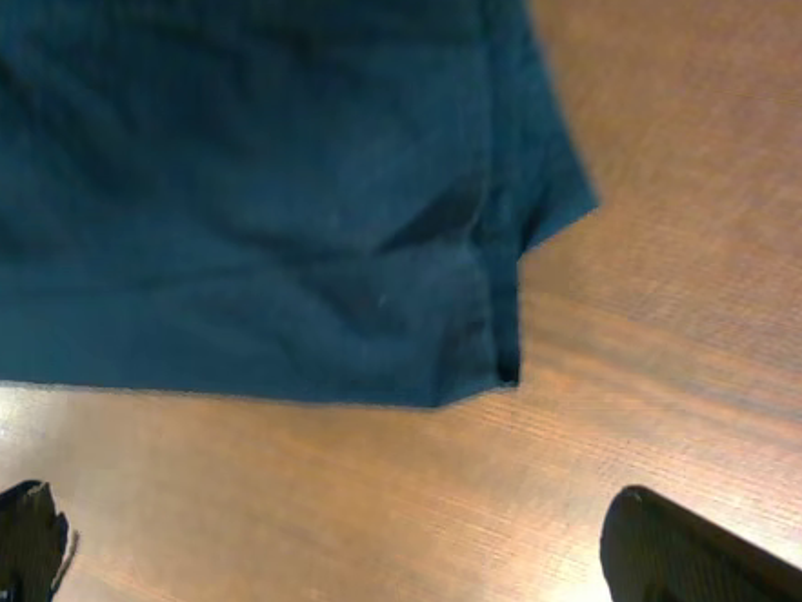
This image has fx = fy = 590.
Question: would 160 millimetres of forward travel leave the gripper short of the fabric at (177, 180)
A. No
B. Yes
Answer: B

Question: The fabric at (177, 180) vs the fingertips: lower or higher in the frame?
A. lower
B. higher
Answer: B

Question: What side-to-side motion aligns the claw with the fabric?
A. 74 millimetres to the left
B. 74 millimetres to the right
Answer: A

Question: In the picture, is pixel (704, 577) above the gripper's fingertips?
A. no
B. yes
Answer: A

